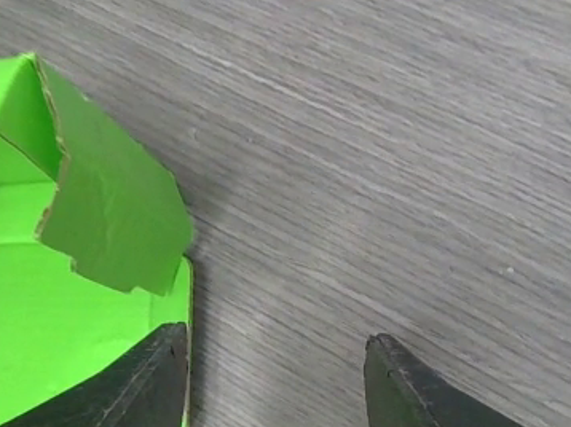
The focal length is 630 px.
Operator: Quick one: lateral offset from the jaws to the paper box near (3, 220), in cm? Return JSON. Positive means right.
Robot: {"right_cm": -10.7}
